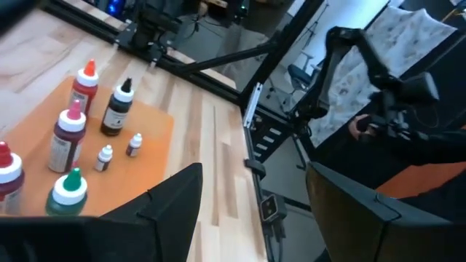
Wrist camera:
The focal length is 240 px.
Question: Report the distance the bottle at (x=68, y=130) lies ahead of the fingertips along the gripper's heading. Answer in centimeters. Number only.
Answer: 18

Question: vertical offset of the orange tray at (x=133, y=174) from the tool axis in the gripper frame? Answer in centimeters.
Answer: down: 15

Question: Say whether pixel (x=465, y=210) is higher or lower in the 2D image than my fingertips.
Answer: lower

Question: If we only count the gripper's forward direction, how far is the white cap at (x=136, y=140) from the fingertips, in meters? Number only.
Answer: 0.28

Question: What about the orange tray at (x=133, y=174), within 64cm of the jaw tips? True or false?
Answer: true

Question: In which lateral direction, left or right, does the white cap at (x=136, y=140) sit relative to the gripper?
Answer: left

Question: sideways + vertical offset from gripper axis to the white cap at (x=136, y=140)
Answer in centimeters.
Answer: left: 18 and down: 9

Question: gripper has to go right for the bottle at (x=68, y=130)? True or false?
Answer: false

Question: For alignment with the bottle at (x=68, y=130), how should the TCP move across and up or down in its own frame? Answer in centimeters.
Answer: left: 22 and down: 4

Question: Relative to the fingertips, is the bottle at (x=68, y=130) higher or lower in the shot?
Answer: higher

